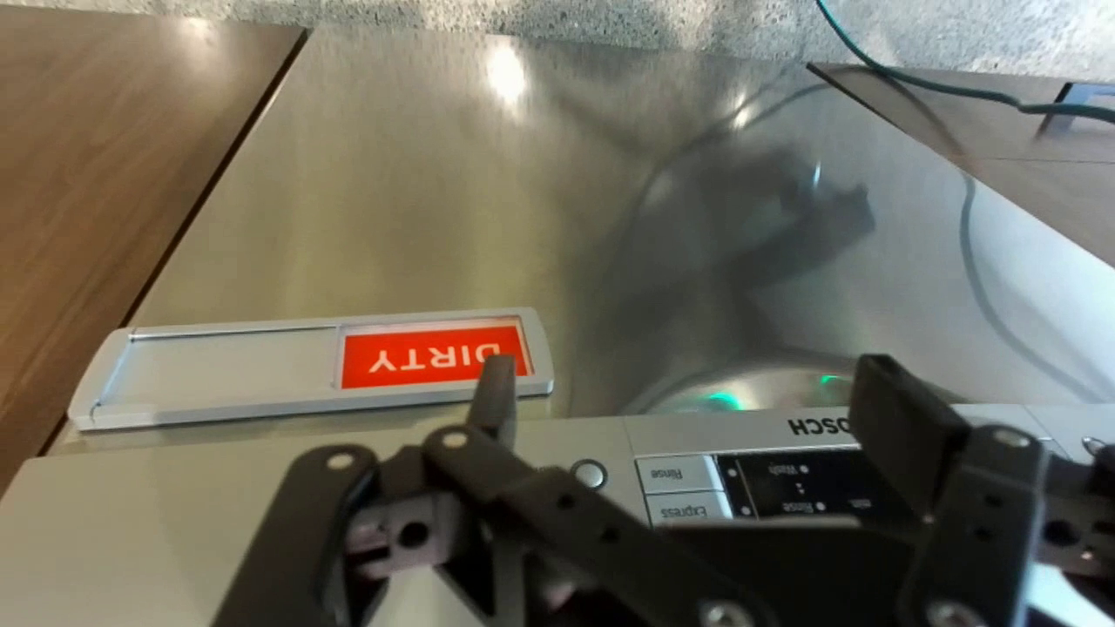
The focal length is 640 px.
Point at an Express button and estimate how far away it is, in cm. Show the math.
Pixel: (687, 505)
Edges: (648, 511), (728, 505)
Apparent span = sqrt((728 - 648)^2 + (511 - 505)^2) = 80 px
Actual span: about 2.9 cm
Distance from the camera = focal length * actual span / apparent span = 640 * 2.9 / 80 = 23.2 cm
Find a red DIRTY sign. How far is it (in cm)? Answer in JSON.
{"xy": [418, 356], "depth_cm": 27.1}
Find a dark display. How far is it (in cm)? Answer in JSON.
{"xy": [784, 480], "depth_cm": 23.2}
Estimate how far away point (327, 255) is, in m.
0.34
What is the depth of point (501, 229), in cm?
37.7
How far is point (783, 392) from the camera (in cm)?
28.5
